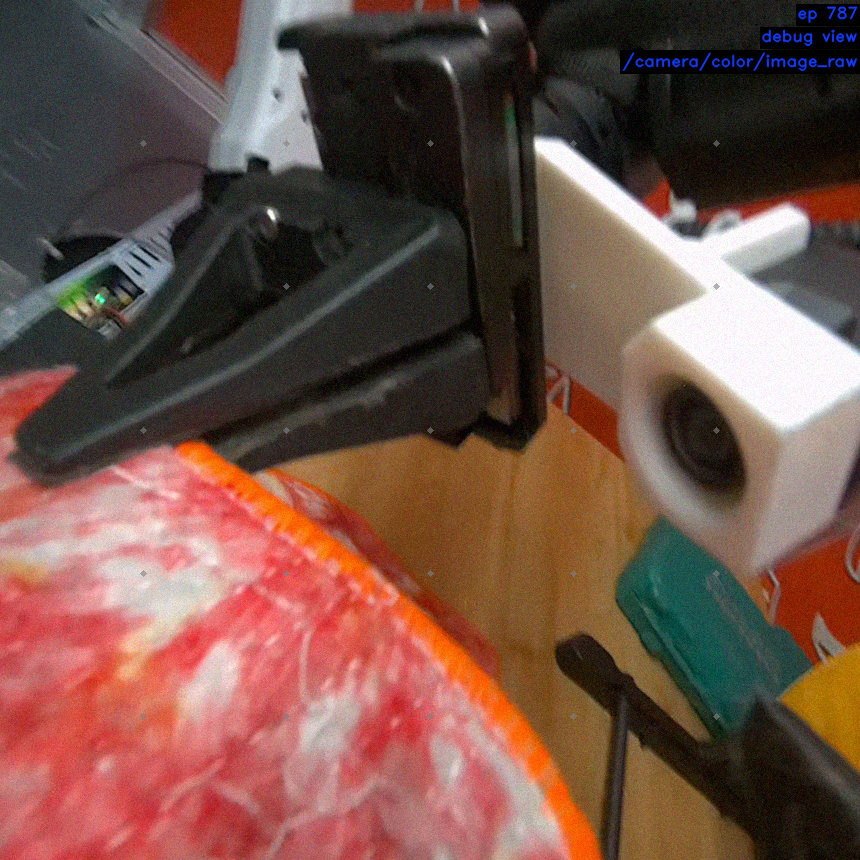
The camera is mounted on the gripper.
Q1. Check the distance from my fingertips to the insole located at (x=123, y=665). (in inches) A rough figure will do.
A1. 2 inches

